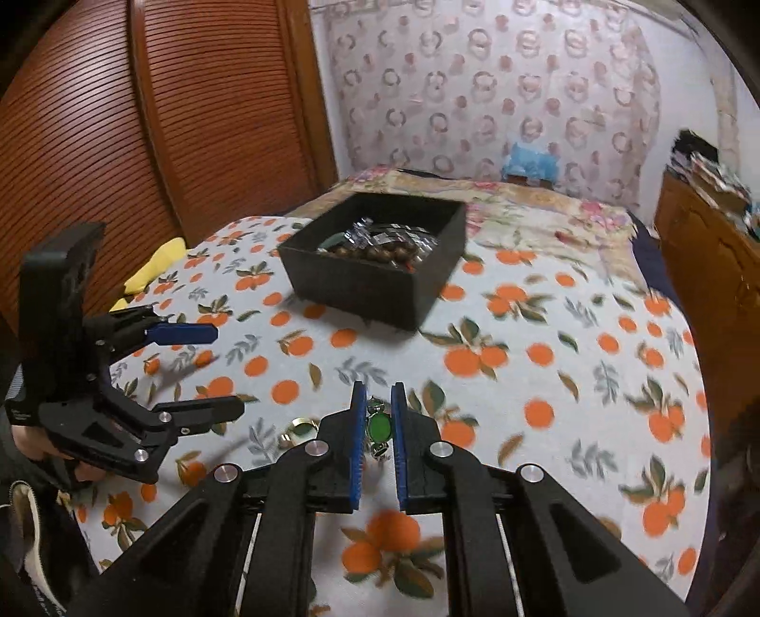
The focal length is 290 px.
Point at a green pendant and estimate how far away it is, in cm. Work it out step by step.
Position in the image: (378, 425)
Opposite edges: (379, 412), (379, 442)
Apparent size = 442 − 412 = 30 px
Physical size ≈ 1.3 cm
Depth = focal length × physical size ÷ apparent size = 290 × 1.3 ÷ 30 = 12.6 cm
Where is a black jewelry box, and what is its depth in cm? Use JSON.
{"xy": [370, 290], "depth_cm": 21.0}
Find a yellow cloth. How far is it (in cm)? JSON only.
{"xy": [175, 249], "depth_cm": 60.0}
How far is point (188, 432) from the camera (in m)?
0.124
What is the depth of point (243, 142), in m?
0.883
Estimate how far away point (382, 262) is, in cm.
25.4
